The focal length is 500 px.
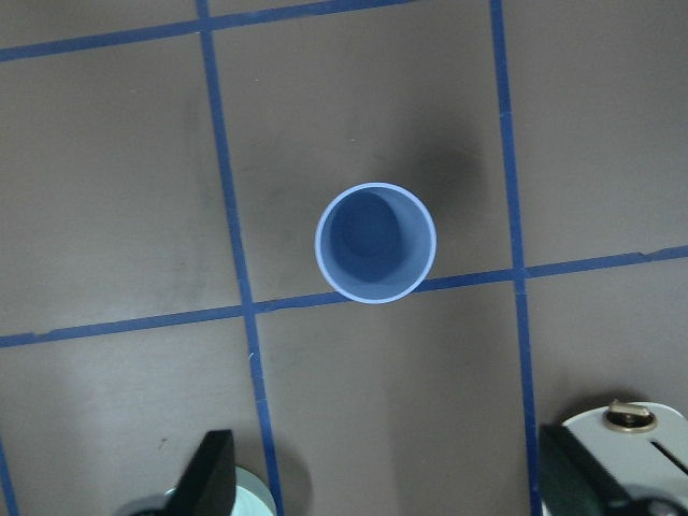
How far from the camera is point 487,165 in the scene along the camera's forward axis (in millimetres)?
423

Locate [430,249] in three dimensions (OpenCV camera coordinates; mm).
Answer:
(55, -5, 329)

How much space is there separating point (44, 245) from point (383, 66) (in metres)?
0.327

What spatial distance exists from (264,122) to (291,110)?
0.97 inches

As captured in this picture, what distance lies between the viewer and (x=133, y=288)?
43.7 cm

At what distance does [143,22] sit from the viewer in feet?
1.336

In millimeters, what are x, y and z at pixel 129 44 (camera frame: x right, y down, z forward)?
(-178, -175, 409)

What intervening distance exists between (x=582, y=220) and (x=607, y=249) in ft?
0.114

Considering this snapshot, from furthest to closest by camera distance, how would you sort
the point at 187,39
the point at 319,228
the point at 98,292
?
the point at 98,292, the point at 187,39, the point at 319,228

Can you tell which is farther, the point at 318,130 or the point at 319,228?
the point at 318,130

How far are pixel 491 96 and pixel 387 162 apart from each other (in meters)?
0.102

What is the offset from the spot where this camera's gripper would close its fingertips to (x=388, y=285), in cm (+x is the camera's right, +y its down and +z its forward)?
(1.9, -3.8, 20.1)

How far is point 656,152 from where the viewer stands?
16.61 inches

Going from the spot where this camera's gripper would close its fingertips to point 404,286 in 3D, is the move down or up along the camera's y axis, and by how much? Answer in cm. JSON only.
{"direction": "up", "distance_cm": 3.8}

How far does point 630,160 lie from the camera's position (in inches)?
16.65

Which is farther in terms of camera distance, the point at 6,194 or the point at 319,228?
the point at 6,194

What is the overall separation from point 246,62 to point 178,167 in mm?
103

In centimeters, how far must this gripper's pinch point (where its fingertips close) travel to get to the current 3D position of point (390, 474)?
33.5

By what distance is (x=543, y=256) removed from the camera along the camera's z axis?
0.434 metres

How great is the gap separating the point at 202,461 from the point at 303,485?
0.373 metres

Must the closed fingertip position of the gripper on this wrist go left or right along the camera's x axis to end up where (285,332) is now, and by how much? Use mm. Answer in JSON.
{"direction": "left", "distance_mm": 66}

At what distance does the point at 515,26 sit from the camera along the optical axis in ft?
1.339

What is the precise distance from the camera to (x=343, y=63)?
0.412 meters

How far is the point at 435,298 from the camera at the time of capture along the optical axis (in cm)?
43.9

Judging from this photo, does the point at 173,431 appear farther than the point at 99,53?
Yes

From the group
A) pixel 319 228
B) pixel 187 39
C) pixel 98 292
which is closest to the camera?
pixel 319 228

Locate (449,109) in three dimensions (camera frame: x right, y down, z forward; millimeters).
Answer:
(86, -124, 417)
